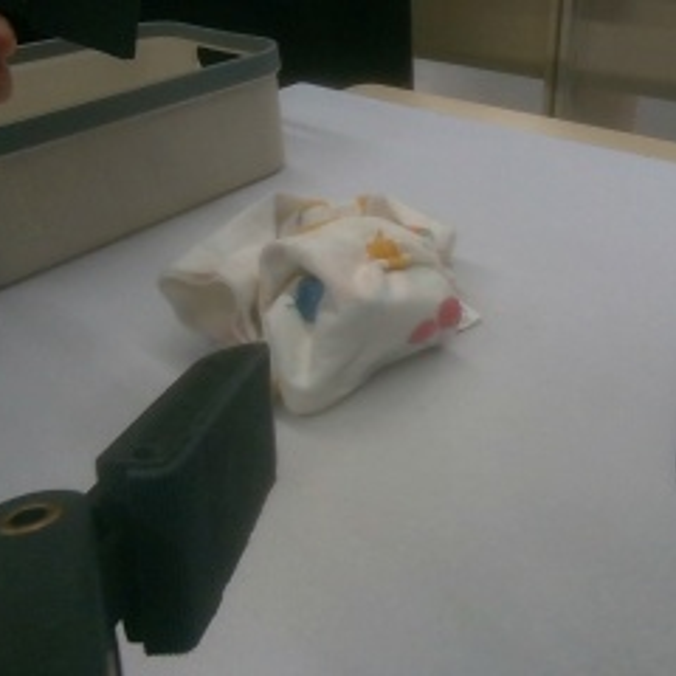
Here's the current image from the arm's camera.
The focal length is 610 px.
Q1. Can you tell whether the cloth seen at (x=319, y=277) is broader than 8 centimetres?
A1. yes

